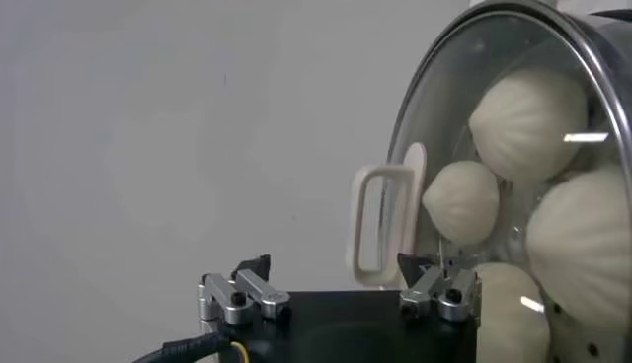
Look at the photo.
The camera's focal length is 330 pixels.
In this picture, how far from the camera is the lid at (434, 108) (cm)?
30.0
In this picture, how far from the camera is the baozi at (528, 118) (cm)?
20.2
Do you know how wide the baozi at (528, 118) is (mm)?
67
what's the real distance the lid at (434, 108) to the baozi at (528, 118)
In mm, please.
105
